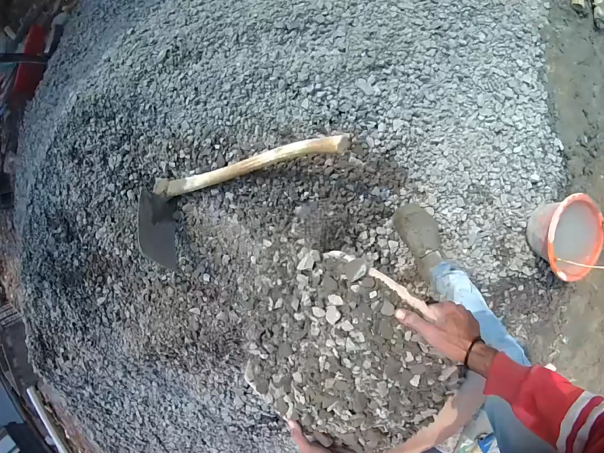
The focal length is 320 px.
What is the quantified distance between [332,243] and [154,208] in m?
0.562

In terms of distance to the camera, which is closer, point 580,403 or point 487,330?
point 580,403

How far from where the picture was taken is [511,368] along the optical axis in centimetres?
32.1

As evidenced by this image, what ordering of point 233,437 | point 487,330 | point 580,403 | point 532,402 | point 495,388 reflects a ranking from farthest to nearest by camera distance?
point 233,437 → point 487,330 → point 495,388 → point 532,402 → point 580,403

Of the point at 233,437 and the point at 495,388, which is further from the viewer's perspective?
the point at 233,437

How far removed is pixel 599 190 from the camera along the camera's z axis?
94.2cm

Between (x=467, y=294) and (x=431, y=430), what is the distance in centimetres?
38.2

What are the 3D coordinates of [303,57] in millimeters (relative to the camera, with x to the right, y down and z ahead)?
(-18, -473, 828)

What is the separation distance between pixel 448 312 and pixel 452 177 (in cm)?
59.2

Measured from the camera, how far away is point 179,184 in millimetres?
909

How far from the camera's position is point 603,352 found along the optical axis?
103.9 cm

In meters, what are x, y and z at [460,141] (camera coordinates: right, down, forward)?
(0.488, -0.278, 0.910)

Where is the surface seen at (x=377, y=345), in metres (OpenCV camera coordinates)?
(0.110, 0.183, 0.463)

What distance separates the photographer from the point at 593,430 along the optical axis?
7.65 inches

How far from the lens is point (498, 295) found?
1.084 meters

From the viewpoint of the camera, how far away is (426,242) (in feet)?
2.961

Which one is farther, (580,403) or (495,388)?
(495,388)

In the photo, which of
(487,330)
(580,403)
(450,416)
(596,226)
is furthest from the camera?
(596,226)

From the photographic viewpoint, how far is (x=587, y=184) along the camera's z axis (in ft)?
3.120

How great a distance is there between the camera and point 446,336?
39.3 centimetres

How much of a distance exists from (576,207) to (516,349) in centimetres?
55.1

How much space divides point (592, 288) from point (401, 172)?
110.9 cm

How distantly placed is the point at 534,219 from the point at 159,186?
123.4 centimetres
